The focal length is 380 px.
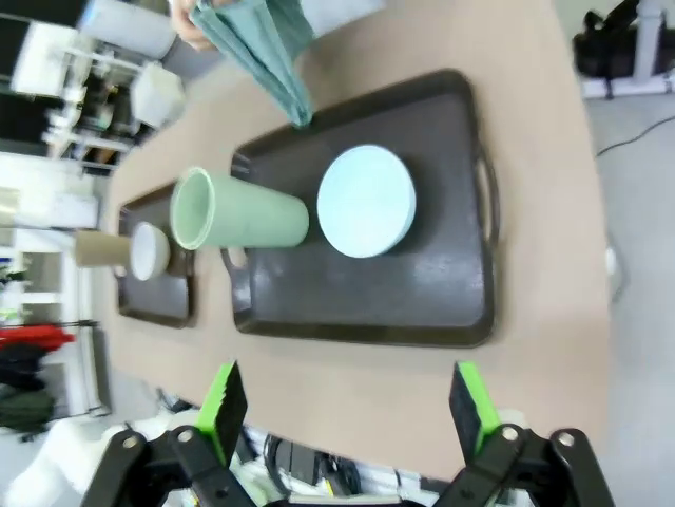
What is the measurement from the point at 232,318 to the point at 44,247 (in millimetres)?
3914

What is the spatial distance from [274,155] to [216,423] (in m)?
0.496

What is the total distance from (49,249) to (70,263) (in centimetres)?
33.2

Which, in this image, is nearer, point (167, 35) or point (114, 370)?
point (167, 35)

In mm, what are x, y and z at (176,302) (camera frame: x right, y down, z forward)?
(-326, 81, 723)

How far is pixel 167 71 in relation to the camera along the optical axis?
252.9 cm

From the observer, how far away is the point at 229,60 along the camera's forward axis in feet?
7.194

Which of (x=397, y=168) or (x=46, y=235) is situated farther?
(x=46, y=235)

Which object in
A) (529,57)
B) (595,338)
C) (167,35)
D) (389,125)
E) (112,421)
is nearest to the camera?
(595,338)

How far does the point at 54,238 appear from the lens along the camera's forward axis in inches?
129.34

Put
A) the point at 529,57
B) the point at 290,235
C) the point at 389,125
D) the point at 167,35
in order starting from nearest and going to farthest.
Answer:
the point at 529,57
the point at 389,125
the point at 290,235
the point at 167,35

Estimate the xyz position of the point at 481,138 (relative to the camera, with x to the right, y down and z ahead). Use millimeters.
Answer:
(139, -120, 342)

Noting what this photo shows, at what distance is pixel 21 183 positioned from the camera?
2912 mm

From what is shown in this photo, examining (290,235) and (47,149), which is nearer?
(290,235)

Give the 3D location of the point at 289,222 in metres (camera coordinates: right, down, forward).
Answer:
(-0.061, -0.050, 0.470)

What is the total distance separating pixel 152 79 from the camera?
2.346 meters

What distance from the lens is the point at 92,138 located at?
2473 mm

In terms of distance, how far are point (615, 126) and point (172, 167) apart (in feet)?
4.183

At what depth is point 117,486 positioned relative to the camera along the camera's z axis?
2.68 inches

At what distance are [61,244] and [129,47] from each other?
2.173 m

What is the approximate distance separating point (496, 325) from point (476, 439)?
28.1cm

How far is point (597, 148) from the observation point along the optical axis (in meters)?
0.985

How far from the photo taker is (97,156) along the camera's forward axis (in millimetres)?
2937
